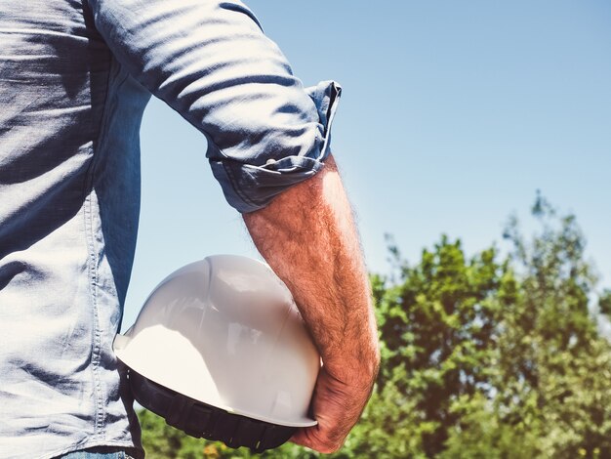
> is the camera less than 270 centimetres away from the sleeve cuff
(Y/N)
Y
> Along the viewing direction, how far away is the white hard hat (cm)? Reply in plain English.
125.5 centimetres.
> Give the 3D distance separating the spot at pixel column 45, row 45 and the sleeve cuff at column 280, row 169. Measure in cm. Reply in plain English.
I get 27.1 centimetres.
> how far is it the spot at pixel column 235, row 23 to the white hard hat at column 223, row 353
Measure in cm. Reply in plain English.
Roughly 37.8 centimetres.
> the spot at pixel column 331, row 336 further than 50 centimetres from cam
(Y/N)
Y
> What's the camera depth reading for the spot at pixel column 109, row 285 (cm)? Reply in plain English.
About 115.8 centimetres from the camera.
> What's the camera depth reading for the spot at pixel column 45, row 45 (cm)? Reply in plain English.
111.9 centimetres.
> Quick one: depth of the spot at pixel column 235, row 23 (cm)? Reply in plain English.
That's 110.5 centimetres.
